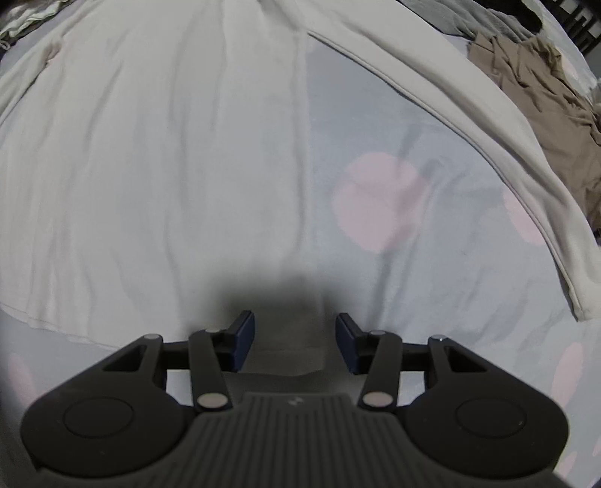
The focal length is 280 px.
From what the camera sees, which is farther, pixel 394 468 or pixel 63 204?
pixel 63 204

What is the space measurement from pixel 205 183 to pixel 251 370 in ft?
0.409

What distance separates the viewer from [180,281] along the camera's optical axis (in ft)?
0.569

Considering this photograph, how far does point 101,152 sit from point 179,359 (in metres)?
0.205

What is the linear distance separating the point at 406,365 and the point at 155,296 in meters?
0.164

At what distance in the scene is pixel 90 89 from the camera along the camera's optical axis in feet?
0.707

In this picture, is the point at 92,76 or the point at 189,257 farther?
the point at 92,76

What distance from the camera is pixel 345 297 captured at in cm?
16.0

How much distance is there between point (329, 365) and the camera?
15.9 centimetres

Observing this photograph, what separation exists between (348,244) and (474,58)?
0.216 m

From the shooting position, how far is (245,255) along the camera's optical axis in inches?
6.67

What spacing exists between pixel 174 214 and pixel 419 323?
17.2 centimetres

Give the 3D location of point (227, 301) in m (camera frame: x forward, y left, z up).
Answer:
(0.168, 0.044, -0.030)

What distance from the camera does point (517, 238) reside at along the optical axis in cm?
15.2

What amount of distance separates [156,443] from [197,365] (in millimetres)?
31

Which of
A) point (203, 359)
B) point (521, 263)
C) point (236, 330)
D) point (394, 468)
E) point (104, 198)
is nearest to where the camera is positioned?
point (394, 468)

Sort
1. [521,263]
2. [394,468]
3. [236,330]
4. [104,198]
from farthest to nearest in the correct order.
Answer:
[104,198], [521,263], [236,330], [394,468]

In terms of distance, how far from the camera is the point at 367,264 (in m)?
0.160

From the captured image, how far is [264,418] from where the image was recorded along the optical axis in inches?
1.98

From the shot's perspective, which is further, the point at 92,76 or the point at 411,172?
the point at 92,76

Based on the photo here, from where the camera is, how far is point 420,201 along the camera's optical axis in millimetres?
161

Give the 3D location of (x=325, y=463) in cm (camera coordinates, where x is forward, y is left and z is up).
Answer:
(3.9, -0.5, -3.6)

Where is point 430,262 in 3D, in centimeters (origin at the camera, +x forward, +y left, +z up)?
(15.7, -8.1, -0.5)
